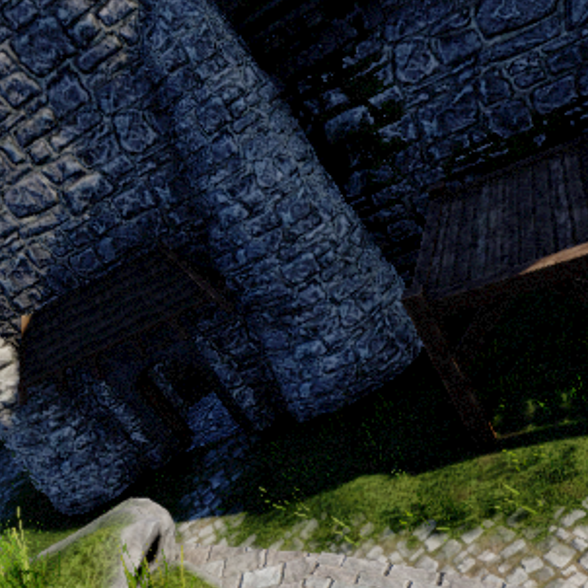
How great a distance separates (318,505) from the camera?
38.1 feet

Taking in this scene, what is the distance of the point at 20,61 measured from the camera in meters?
12.2

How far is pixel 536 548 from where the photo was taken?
869 centimetres

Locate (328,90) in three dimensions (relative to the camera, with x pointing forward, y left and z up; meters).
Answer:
(13.63, -0.68, 4.15)

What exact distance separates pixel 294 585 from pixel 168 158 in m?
10.1

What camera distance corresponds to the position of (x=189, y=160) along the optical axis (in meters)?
12.6

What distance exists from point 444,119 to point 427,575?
36.7ft

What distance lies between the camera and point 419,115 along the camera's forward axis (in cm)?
1343

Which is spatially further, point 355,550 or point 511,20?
point 511,20

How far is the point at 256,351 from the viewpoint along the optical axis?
14696 mm

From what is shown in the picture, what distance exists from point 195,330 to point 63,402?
14.7 ft

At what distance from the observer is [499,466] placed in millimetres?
10091

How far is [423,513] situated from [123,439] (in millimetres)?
9249

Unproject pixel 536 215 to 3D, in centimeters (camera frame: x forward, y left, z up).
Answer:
(1005, -374, 115)

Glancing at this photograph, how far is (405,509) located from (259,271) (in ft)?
18.0

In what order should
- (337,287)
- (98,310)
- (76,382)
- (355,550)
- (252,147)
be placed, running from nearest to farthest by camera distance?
(355,550) → (252,147) → (337,287) → (98,310) → (76,382)

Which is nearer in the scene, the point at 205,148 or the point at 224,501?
the point at 205,148

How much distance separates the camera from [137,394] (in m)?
15.6

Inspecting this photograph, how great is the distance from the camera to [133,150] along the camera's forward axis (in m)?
12.7

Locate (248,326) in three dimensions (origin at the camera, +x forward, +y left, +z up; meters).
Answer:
(14.39, 1.08, -0.81)

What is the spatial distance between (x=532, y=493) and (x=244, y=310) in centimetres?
717

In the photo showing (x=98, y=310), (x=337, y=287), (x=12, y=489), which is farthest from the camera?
(x=12, y=489)

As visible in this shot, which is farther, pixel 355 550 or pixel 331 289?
pixel 331 289
